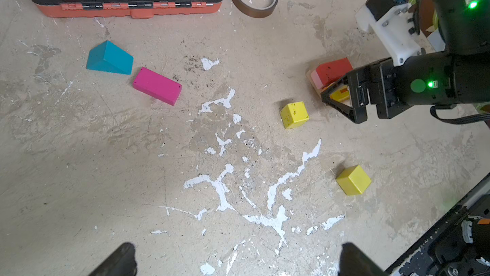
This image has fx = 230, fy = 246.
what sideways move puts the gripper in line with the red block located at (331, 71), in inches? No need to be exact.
Right: 6 inches.

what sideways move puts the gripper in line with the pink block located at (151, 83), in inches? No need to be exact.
Left: 5 inches.

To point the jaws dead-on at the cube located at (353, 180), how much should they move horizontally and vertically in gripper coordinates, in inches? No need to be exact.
Right: 7 inches; down: 5 inches.

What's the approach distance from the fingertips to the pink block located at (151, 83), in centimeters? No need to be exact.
25 centimeters.

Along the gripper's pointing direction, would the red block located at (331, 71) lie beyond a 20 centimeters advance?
Yes.

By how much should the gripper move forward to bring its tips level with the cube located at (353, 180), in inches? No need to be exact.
8 inches.

